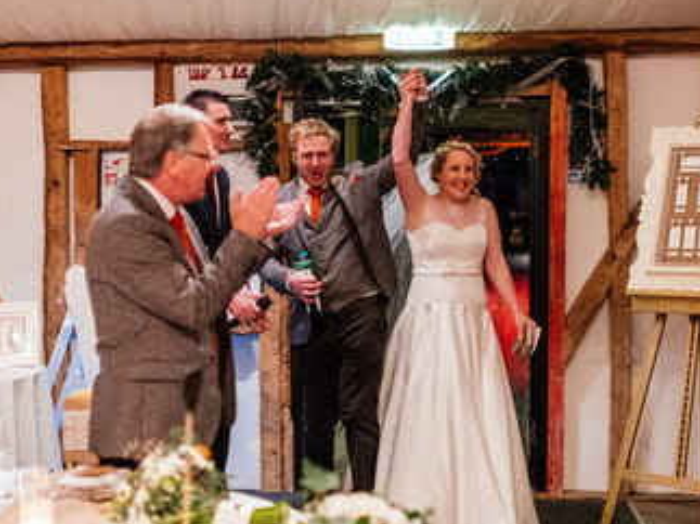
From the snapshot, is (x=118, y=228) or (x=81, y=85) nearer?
(x=118, y=228)

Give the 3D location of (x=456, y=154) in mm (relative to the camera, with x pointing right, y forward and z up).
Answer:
(429, 4453, 434)

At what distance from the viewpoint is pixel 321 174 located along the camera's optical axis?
4.52 m

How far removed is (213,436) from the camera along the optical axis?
2679 mm

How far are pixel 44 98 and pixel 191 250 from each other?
334 cm

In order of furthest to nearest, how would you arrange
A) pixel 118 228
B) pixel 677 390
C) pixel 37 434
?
pixel 677 390 → pixel 37 434 → pixel 118 228

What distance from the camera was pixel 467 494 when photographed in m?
4.28

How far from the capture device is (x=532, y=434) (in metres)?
5.54

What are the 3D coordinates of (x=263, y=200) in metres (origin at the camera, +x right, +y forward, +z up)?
(-0.20, 2.49, 0.14)

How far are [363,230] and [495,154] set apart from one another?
53.0 inches

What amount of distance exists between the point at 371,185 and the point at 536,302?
4.66ft

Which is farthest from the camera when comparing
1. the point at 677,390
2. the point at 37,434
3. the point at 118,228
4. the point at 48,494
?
the point at 677,390

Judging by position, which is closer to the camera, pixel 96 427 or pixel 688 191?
pixel 96 427

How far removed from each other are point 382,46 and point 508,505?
7.86ft

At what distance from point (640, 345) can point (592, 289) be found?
381 millimetres

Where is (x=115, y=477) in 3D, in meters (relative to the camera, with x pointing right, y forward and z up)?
(-0.50, 2.34, -0.46)

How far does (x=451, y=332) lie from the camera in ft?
14.2

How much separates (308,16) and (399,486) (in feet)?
8.00

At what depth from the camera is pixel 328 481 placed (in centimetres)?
139

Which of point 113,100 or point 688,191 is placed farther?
point 113,100

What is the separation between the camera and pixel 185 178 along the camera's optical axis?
2554 millimetres

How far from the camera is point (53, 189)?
228 inches

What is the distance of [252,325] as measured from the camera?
3378 mm
